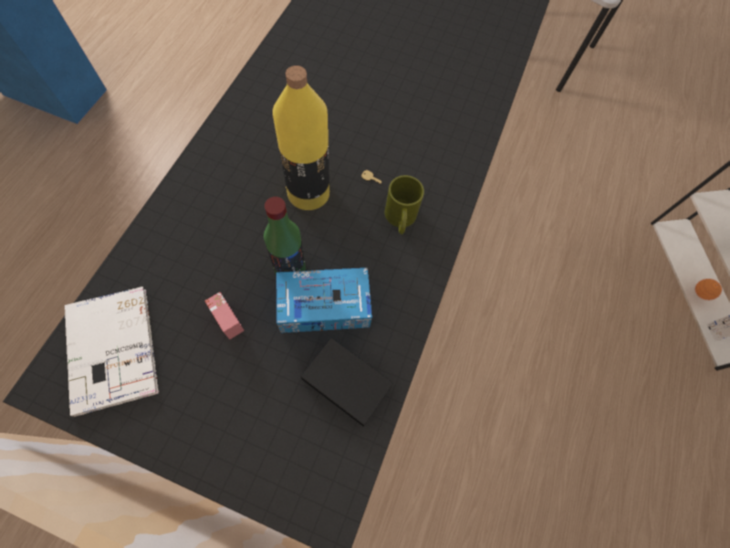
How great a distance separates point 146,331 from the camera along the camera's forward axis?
803mm

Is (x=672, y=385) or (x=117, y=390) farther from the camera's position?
(x=672, y=385)

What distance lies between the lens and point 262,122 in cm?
101.7

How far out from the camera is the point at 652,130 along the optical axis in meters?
2.119

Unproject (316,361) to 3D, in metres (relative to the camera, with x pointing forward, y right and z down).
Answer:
(0.781, -0.084, 0.150)

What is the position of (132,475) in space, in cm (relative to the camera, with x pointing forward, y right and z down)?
(93.2, -47.6, 41.3)

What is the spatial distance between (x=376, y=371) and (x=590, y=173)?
1675 millimetres

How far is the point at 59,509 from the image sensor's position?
21.85 inches

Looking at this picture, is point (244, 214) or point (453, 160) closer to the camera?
point (244, 214)

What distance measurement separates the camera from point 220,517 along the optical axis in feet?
2.976

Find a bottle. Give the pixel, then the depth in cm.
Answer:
(283, 238), 72.3 cm

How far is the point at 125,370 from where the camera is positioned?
2.541 ft

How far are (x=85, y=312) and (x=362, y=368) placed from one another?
0.504 m

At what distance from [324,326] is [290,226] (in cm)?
19.9

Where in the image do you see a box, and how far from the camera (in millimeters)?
(323, 300), 795 millimeters

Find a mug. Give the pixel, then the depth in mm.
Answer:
(405,194), 934 mm

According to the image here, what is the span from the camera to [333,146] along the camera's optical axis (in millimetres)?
1002

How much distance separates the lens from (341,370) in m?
0.777

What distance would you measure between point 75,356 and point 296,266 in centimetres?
40.6
